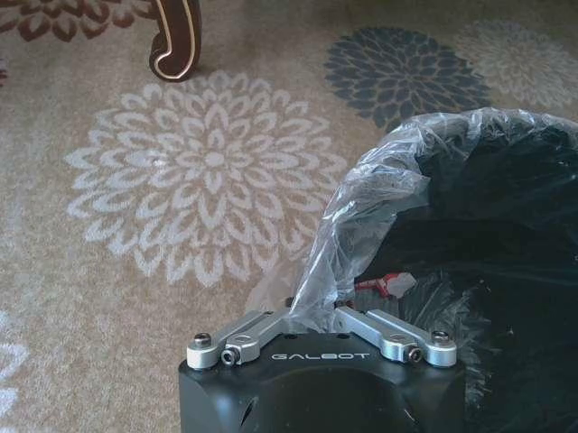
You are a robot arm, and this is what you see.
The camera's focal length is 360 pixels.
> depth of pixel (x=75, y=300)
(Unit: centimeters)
about 46.1 cm
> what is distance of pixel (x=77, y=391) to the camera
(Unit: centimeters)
about 41.2 cm
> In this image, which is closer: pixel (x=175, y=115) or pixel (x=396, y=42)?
pixel (x=175, y=115)
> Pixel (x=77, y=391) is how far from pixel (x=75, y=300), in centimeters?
about 11.2 cm
